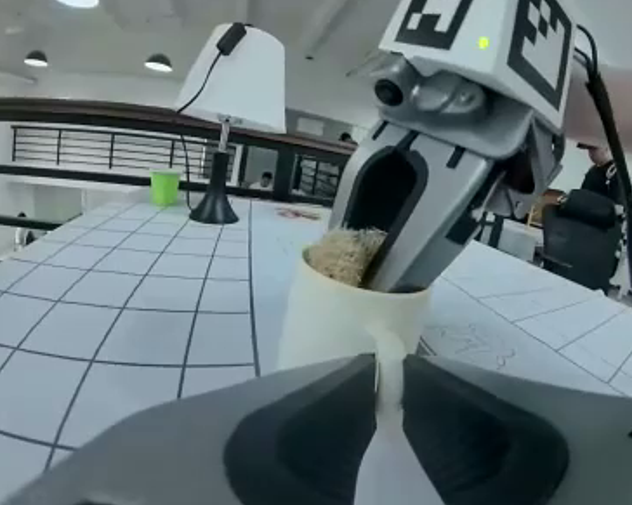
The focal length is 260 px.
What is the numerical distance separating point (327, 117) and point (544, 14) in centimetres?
685.4

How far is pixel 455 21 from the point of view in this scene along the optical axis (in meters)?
0.074

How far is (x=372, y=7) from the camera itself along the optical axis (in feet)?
10.076

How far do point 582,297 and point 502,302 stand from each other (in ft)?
0.897

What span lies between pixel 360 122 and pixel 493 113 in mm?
6988

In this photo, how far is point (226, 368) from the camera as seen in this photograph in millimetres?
191

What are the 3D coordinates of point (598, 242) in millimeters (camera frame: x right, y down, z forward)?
(1505, -22, 907)

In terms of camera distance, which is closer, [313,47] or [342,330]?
[342,330]

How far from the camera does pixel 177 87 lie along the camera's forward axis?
16.352ft

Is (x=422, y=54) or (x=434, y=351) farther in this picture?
(x=434, y=351)

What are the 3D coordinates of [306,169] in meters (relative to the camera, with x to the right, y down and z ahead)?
(-0.266, -1.924, 6.012)

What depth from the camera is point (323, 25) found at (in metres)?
3.787

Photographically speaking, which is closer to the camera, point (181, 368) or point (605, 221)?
point (181, 368)

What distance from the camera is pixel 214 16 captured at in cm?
414.3

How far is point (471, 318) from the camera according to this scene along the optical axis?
11.46 inches

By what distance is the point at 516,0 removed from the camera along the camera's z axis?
0.178 feet

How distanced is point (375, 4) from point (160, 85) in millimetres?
4627

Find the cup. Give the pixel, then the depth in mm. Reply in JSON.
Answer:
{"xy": [335, 325], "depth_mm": 125}
